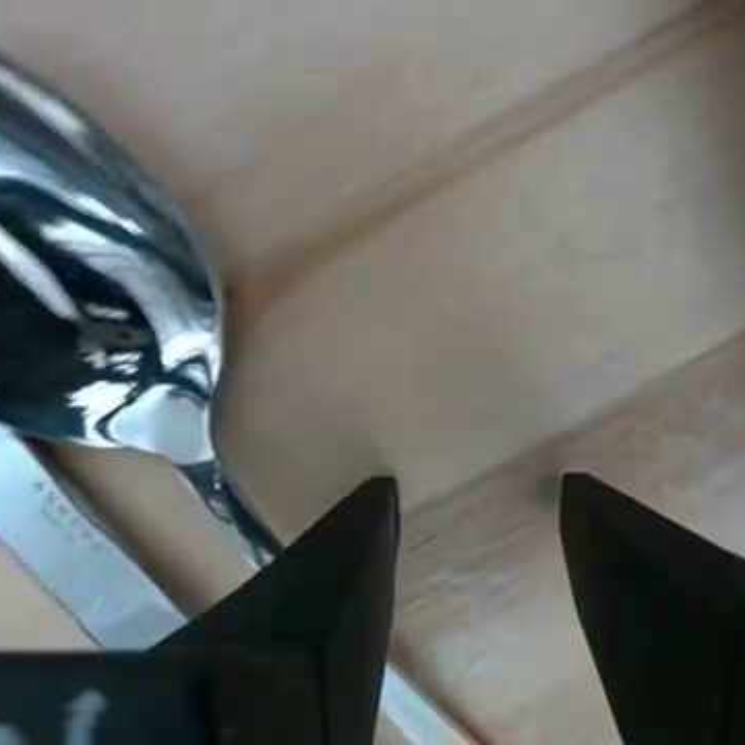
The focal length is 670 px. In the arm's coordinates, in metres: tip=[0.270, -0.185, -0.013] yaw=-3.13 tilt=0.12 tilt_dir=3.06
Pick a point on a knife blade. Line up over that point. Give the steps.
Knife blade: at (34, 520)
Spot straight below the gripper: (470, 497)
Error right in the picture ≈ -0.069 m
Error up in the picture ≈ 0.000 m
Picture right, in the arm's axes = (cos(yaw), sin(yaw)) = (cos(-3.13), sin(-3.13)) = (-1.000, -0.012)
Picture up, in the arm's axes = (-sin(yaw), cos(yaw)) = (0.012, -1.000)
Move = error right × picture right + error up × picture up = -0.069 × (-1.000, -0.012) + 0.000 × (0.012, -1.000) = (0.069, 0.001) m
Goal = tip + move = (0.270, -0.185) + (0.069, 0.001) = (0.339, -0.184) m
Distance to move = √(0.069² + 0.001²) = 0.069 m
Already lined up (within 0.02 m)? 0.069 ≥ 0.02, so no
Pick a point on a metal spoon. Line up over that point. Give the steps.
Metal spoon: at (13, 272)
Spot straight below the gripper: (470, 497)
Error right in the picture ≈ -0.064 m
Error up in the picture ≈ 0.039 m
Picture right, in the arm's axes = (cos(yaw), sin(yaw)) = (cos(-3.13), sin(-3.13)) = (-1.000, -0.012)
Picture up, in the arm's axes = (-sin(yaw), cos(yaw)) = (0.012, -1.000)
Move = error right × picture right + error up × picture up = -0.064 × (-1.000, -0.012) + 0.039 × (0.012, -1.000) = (0.064, -0.038) m
Goal = tip + move = (0.270, -0.185) + (0.064, -0.038) = (0.334, -0.223) m
Distance to move = √(0.064² + (-0.038)²) = 0.074 m
Already lined up (within 0.02 m)? 0.074 ≥ 0.02, so no
